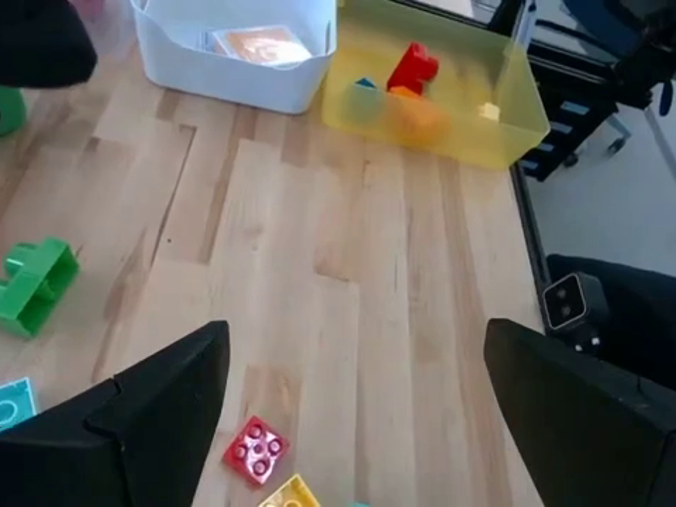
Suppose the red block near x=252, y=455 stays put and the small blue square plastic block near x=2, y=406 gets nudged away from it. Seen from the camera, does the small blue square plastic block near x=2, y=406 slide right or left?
left

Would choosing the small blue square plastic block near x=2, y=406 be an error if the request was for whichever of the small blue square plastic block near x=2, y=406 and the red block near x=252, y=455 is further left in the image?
no

